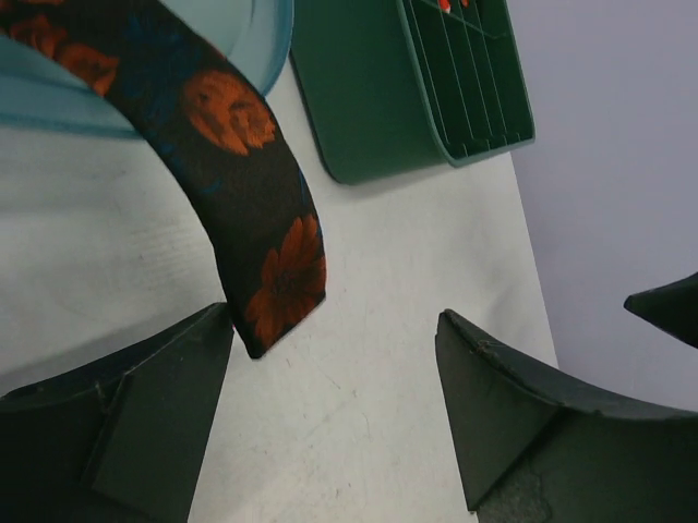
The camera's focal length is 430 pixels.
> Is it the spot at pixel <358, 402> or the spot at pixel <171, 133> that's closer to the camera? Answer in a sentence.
Of the spot at pixel <171, 133> and the spot at pixel <358, 402>, the one nearer the lens is the spot at pixel <171, 133>.
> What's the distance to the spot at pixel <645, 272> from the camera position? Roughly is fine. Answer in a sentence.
In camera coordinates, the spot at pixel <645, 272> has a depth of 72 cm.
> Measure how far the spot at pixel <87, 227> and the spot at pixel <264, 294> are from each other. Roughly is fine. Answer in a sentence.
The Euclidean distance from the spot at pixel <87, 227> to the spot at pixel <264, 294> measures 8 cm.
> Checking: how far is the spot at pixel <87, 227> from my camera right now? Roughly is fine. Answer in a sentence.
Relative to the camera, the spot at pixel <87, 227> sits at a depth of 16 cm.
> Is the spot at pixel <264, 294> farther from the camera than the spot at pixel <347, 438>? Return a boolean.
false
